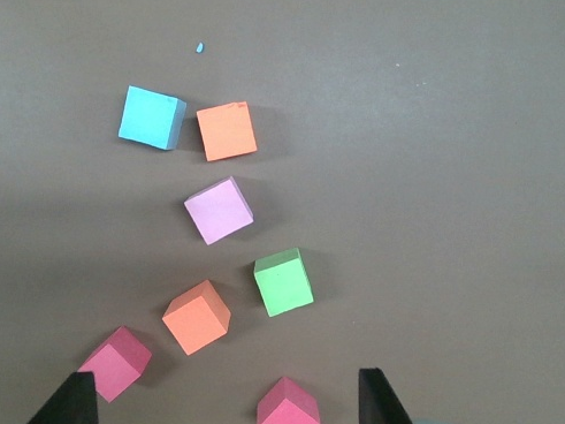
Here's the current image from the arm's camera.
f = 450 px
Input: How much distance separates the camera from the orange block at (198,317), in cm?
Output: It's 55.3 centimeters away.
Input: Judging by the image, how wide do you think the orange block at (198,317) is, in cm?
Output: Roughly 7.5 centimeters.
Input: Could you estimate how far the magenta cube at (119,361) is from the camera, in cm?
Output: Close to 55.9 centimeters.
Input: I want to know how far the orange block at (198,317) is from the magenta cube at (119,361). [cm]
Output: Just about 11.6 centimeters.
